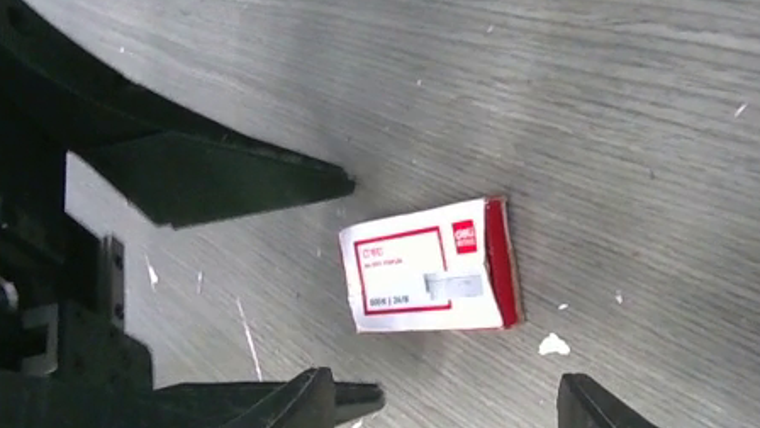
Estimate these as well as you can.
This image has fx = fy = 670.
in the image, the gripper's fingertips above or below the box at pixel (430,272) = Below.
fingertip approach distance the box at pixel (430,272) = 6.3cm.
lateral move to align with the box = Left: 0.6cm.
